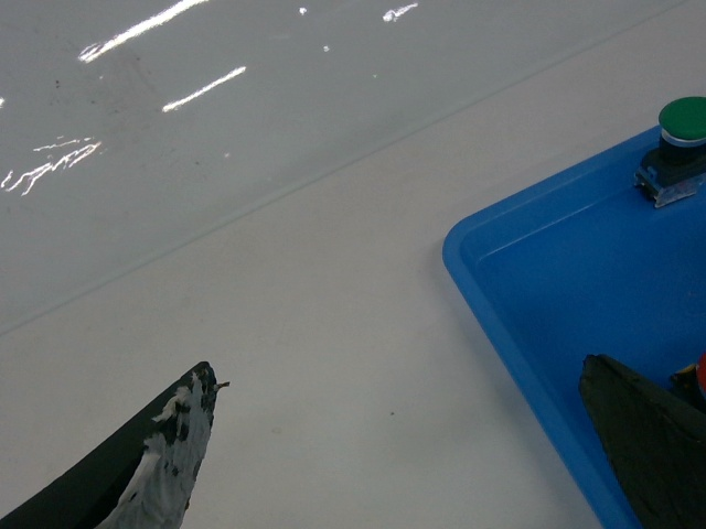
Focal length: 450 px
**Question:** Relative to where the hand is now, is the shallow blue tray at 569,270 left or right? Answer in a sentence.
**Answer:** Measured against the claw, the shallow blue tray at 569,270 lies right.

**Question:** Relative to where the hand is now, is the green button at 682,118 left or right? Answer in a sentence.
**Answer:** Measured against the claw, the green button at 682,118 lies right.

**Question:** In its own camera frame, must the tool tip rise or drop to point straight at the green button at 682,118? Answer in a sentence.
**Answer:** Judging by the wrist camera, the tool tip reaches alignment with the green button at 682,118 by moving up.

**Question:** The shallow blue tray at 569,270: how far in front of the fingers, along the direction the hand points (inches)? Answer in a sentence.
**Answer:** The fingertips would draw even with the shallow blue tray at 569,270 after a forward move of 8.4 inches.

**Question:** So how far away from us is the green button at 682,118 in this picture (inches)? Answer in a sentence.
**Answer:** The distance from the camera to the green button at 682,118 is 11.3 inches.

